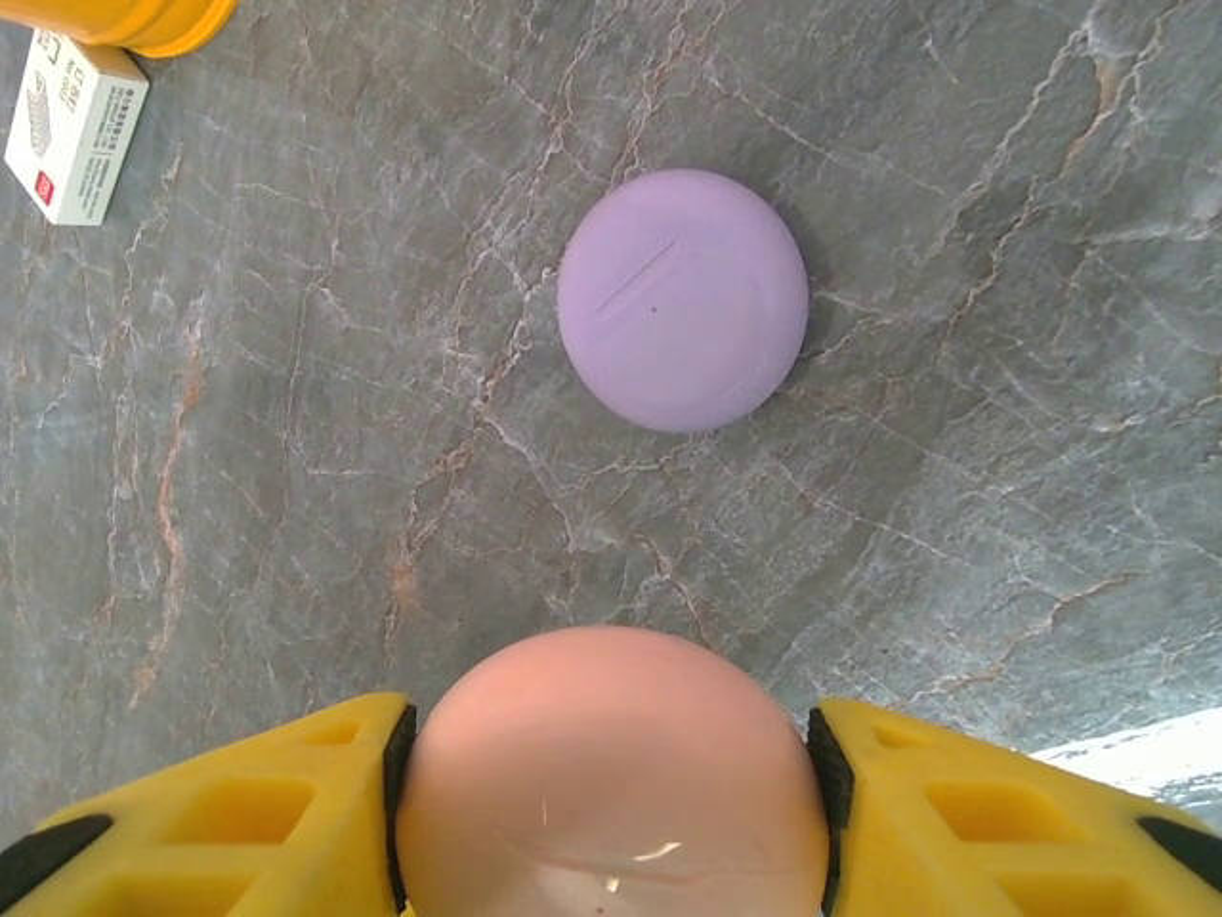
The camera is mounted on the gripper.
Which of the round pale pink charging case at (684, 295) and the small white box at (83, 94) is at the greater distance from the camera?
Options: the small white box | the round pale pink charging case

the small white box

